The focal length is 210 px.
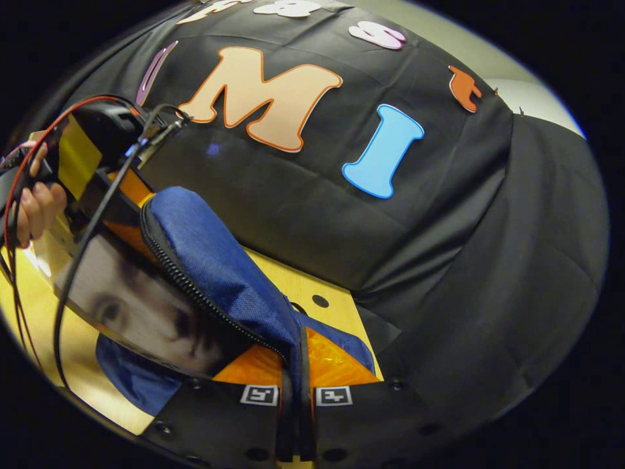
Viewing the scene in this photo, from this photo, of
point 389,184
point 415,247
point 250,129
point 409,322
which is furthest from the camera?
point 409,322

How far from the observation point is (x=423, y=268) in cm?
67.8

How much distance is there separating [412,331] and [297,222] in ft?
2.18

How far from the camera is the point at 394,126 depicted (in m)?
0.48

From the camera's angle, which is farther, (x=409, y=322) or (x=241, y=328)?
(x=409, y=322)

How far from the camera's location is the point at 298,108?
17.66 inches

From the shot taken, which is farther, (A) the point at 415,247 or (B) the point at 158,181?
(A) the point at 415,247

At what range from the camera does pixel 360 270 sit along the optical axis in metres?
0.66

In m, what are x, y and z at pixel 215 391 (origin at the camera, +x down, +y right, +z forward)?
(0.074, -0.039, 0.056)

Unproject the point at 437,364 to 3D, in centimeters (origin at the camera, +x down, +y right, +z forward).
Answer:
(53.4, 47.4, 52.4)

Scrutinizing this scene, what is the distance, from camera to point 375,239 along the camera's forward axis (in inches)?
24.28

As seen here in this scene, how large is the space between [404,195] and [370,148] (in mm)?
184

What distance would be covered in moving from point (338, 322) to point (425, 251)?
402 millimetres

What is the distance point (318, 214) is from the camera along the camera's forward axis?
0.58 meters

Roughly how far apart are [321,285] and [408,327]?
0.45 meters

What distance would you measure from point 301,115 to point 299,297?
538 mm

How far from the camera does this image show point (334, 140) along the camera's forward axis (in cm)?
49.7

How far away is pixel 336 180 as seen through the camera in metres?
0.54

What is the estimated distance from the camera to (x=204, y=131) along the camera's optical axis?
455mm

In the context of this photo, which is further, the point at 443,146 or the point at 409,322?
the point at 409,322

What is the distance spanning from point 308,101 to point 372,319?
839mm

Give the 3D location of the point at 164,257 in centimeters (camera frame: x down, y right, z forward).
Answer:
(1.3, -7.8, 9.0)

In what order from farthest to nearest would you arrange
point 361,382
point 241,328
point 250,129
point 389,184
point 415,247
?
point 415,247, point 389,184, point 250,129, point 241,328, point 361,382
